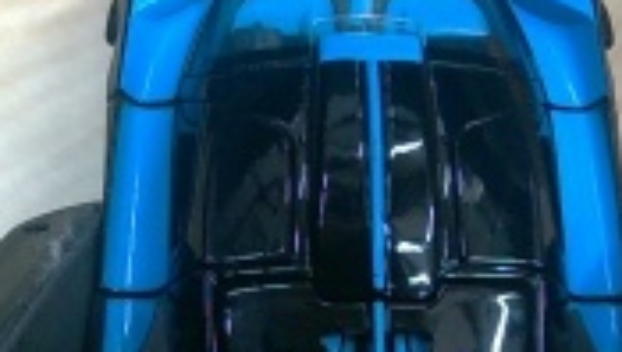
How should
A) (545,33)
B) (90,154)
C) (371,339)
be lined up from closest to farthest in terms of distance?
(371,339), (545,33), (90,154)

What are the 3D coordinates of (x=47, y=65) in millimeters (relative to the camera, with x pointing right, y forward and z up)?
(-55, 161, 23)

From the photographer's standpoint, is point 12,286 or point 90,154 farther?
point 90,154

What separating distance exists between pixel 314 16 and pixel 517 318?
1.56 inches

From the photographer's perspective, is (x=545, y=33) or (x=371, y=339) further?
(x=545, y=33)

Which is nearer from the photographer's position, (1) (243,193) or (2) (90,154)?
(1) (243,193)

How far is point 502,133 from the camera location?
8.5cm

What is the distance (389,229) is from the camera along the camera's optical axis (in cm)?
7.7

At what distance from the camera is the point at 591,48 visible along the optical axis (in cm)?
9.5

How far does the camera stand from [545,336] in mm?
79

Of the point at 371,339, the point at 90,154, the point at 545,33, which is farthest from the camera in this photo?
the point at 90,154

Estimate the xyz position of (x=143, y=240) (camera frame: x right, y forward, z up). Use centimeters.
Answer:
(-1.9, 8.6, -0.7)

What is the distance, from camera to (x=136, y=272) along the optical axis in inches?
3.36

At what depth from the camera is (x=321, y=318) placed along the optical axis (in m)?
0.076

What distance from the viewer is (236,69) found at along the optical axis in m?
0.087

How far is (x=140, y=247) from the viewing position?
0.086m

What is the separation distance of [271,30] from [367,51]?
1.1cm

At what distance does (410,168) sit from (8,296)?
0.042 meters

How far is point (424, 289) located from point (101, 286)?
0.119 ft

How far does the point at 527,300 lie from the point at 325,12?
3.8cm

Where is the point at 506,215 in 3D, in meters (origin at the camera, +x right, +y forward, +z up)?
(0.021, 0.082, -0.004)

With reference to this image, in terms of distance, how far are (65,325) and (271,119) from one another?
31 millimetres

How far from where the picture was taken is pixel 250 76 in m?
0.086
